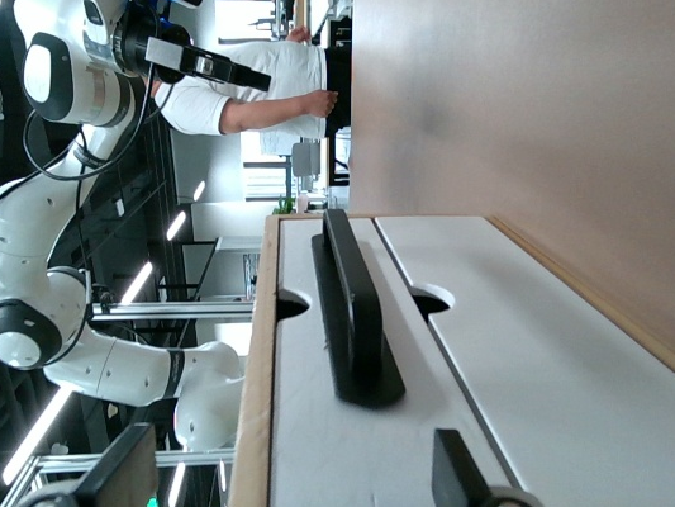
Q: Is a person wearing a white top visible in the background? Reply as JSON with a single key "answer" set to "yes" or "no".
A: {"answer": "yes"}
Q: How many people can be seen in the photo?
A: There is one person in the photo.
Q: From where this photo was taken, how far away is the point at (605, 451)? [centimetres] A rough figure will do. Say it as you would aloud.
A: seventeen centimetres
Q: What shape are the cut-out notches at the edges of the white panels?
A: The notches are roughly semicircular.
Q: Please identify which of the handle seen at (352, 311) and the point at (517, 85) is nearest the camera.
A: the handle seen at (352, 311)
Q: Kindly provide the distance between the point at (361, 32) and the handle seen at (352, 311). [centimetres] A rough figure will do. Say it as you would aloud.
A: one hundred twelve centimetres
